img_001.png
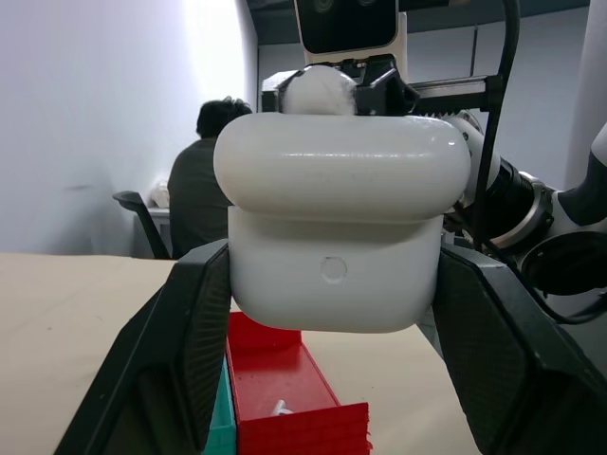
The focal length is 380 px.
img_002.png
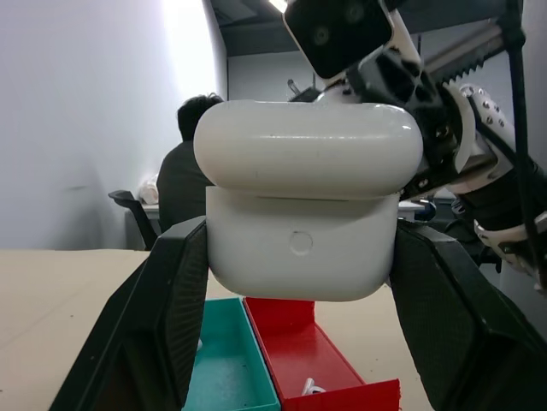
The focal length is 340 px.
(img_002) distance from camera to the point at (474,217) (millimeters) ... 267
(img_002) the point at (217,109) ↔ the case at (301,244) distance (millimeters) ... 40
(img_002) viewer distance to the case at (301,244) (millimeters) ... 87
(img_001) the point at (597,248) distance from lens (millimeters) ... 264
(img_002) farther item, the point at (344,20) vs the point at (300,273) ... point at (344,20)
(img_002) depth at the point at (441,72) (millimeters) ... 131
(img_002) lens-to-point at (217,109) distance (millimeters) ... 82
